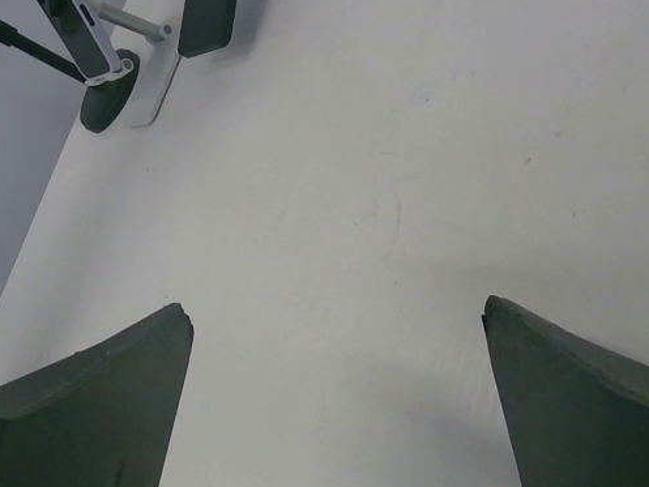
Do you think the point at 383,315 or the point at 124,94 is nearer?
the point at 383,315

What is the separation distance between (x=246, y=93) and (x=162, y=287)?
0.569 feet

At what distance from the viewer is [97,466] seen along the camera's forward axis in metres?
0.093

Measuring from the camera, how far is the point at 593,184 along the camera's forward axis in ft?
0.672

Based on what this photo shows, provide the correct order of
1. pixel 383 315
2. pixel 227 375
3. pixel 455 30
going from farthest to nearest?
pixel 227 375 > pixel 455 30 > pixel 383 315

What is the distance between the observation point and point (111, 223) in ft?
1.702

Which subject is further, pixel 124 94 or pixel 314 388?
pixel 124 94

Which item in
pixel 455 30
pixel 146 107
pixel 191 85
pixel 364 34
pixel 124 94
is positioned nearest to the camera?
pixel 455 30

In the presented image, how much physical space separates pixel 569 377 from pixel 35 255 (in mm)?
689

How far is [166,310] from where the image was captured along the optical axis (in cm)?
13.7

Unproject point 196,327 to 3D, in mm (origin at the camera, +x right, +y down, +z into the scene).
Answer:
(-89, 58, 356)

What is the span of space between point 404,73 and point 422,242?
0.115 meters

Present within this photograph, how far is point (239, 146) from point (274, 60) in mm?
78

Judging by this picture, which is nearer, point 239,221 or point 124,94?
point 239,221

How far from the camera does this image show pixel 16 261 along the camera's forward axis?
69.3 centimetres

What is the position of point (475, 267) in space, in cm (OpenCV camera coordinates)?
(6.9, 1.1, 22.8)

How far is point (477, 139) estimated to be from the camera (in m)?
0.253

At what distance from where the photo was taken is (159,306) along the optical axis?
0.401 metres

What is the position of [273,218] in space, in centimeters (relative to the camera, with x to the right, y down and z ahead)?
(-3.4, -1.6, 34.2)

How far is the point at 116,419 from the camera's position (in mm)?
101

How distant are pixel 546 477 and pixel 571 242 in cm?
12.3

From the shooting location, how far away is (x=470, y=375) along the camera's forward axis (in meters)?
0.211

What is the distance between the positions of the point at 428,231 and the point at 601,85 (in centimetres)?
10.0
